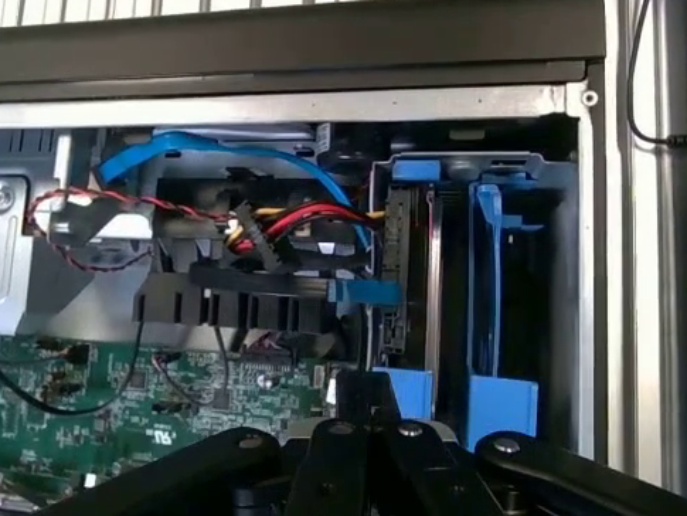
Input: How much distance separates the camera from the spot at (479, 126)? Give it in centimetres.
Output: Looks like 18.9 centimetres.
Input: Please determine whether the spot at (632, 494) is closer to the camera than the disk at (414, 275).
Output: yes
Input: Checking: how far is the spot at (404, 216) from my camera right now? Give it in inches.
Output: Roughly 8.0 inches.
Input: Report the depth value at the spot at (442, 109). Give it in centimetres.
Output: Roughly 18.6 centimetres from the viewpoint.
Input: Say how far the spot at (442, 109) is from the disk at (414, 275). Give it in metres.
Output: Estimated: 0.058 metres.
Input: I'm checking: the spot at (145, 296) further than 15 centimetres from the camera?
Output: yes
